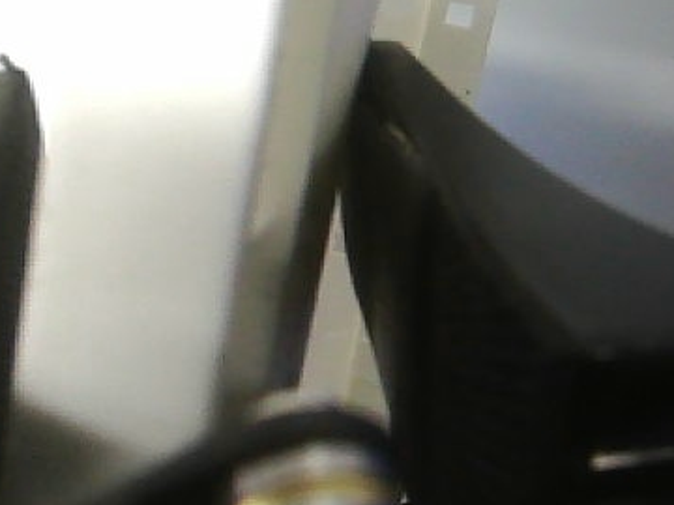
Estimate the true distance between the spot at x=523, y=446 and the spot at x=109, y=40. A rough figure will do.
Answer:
5 cm.
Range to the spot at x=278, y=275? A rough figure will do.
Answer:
10 cm.
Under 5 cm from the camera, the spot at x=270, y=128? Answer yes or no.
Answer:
No.
